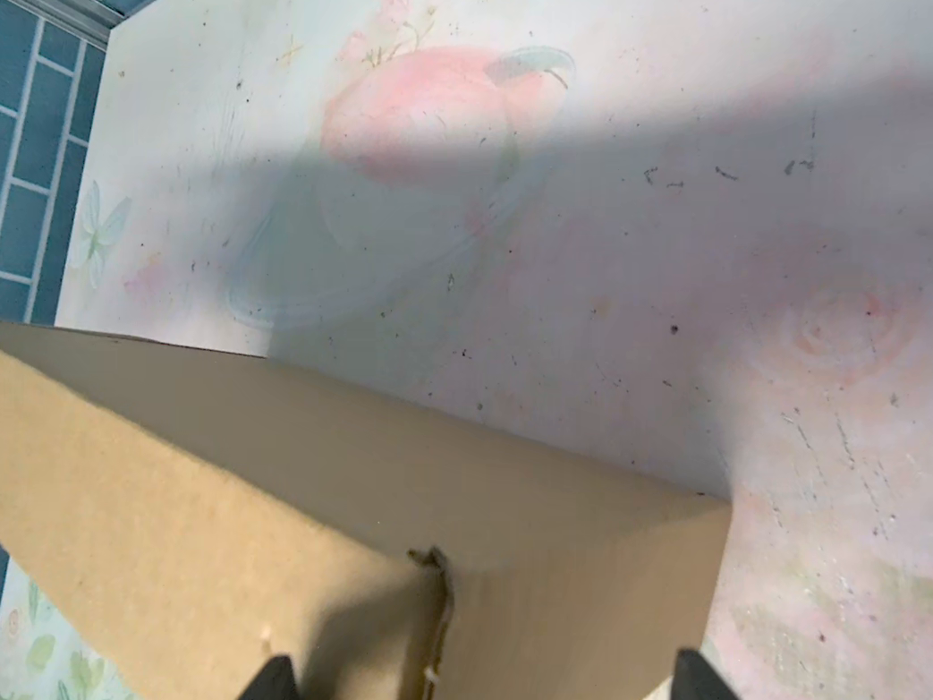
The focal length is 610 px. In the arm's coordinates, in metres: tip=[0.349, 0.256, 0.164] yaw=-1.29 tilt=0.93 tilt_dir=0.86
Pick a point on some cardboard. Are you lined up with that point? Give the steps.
Cardboard: at (238, 508)
Where the gripper would land if it went straight down: (469, 685)
Gap right in the picture ≈ -0.042 m
Gap up in the picture ≈ 0.026 m
Picture right, in the arm's axes = (cos(yaw), sin(yaw)) = (cos(-1.29), sin(-1.29)) = (0.277, -0.961)
Picture up, in the arm's axes = (-sin(yaw), cos(yaw)) = (0.961, 0.277)
Move = gap right × picture right + gap up × picture up = -0.042 × (0.277, -0.961) + 0.026 × (0.961, 0.277) = (0.013, 0.048) m
Target = tip + move = (0.349, 0.256) + (0.013, 0.048) = (0.362, 0.304) m
Length of the move = √(0.013² + 0.048²) = 0.050 m
Lined up (within 0.02 m)? 0.050 ≥ 0.02, so no
